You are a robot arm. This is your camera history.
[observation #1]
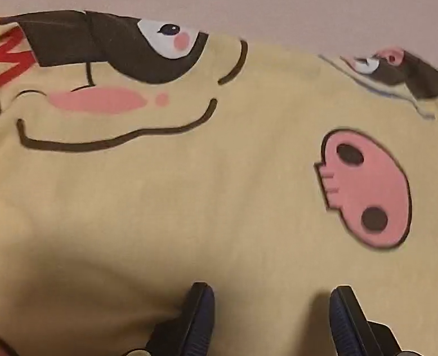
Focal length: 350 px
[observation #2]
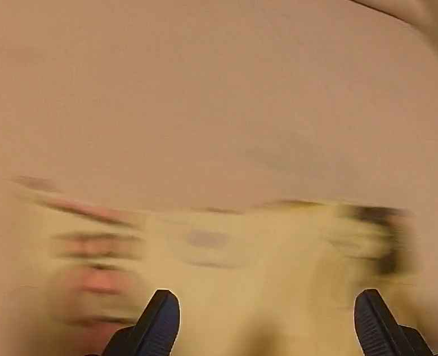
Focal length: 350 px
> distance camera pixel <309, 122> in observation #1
14.3 cm
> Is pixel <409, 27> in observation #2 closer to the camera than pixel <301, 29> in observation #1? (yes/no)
no
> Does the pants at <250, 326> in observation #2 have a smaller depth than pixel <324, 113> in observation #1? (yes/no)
no
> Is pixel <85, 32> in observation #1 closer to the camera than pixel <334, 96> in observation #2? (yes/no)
yes
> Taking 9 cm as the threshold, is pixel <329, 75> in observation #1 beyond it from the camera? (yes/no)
yes
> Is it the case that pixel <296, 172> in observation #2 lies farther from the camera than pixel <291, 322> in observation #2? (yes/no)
yes
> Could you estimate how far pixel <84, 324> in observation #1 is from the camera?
9.3 cm
